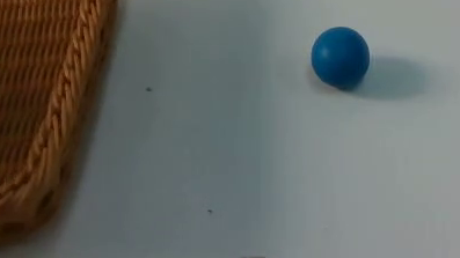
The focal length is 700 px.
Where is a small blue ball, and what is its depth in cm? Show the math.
Location: (340, 54)
Edges: (328, 85), (353, 29)
Apparent span = sqrt((353 - 328)^2 + (85 - 29)^2) = 61 px
Real span: about 4.3 cm
Depth = focal length * real span / apparent span = 700 * 4.3 / 61 = 49.3 cm
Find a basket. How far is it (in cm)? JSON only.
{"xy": [13, 54], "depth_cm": 54.0}
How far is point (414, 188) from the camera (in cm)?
46.0
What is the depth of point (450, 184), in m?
0.461
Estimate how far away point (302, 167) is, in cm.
47.4
